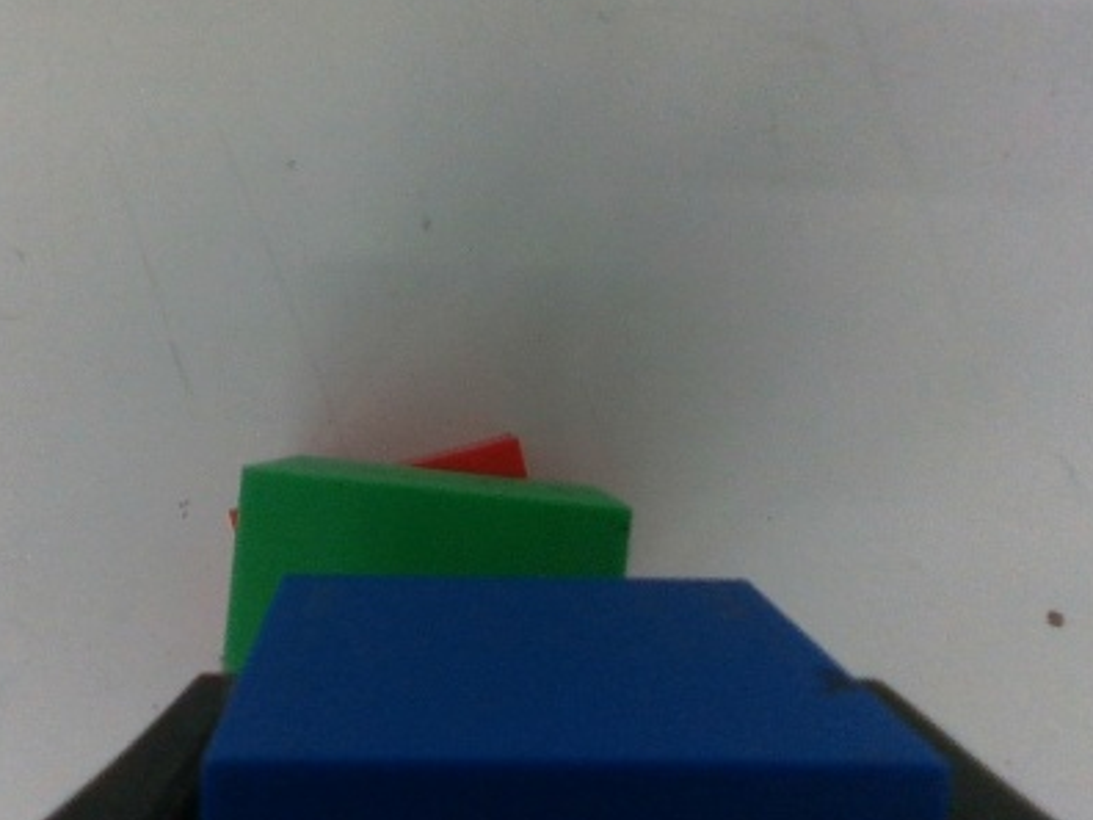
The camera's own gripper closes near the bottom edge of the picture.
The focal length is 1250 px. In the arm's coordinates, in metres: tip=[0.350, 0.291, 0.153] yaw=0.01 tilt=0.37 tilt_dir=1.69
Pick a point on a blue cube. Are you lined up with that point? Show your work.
Blue cube: at (534, 760)
Going straight down, the gripper lands at: (528, 783)
Error right in the image ≈ 0.000 m
Error up in the image ≈ 0.002 m
Image right, in the arm's axes = (cos(yaw), sin(yaw)) = (cos(0.01), sin(0.01)) = (1.000, 0.010)
Image up, in the arm's axes = (-sin(yaw), cos(yaw)) = (-0.010, 1.000)
Move = error right · image right + error up · image up = 0.000 · (1.000, 0.010) + 0.002 · (-0.010, 1.000) = (0.000, 0.002) m
Goal = tip + move = (0.350, 0.291) + (0.000, 0.002) = (0.350, 0.293) m
Length of the move = √(0.000² + 0.002²) = 0.002 m
Lined up (within 0.02 m)? 0.002 < 0.02, so yes
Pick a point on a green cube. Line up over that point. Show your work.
Green cube: at (343, 517)
Going straight down, the gripper lands at: (528, 783)
Error right in the image ≈ -0.028 m
Error up in the image ≈ 0.022 m
Image right, in the arm's axes = (cos(yaw), sin(yaw)) = (cos(0.01), sin(0.01)) = (1.000, 0.010)
Image up, in the arm's axes = (-sin(yaw), cos(yaw)) = (-0.010, 1.000)
Move = error right · image right + error up · image up = -0.028 · (1.000, 0.010) + 0.022 · (-0.010, 1.000) = (-0.028, 0.022) m
Goal = tip + move = (0.350, 0.291) + (-0.028, 0.022) = (0.322, 0.313) m
Length of the move = √((-0.028)² + 0.022²) = 0.036 m
Lined up to begin with (within 0.02 m)? 0.036 ≥ 0.02, so no
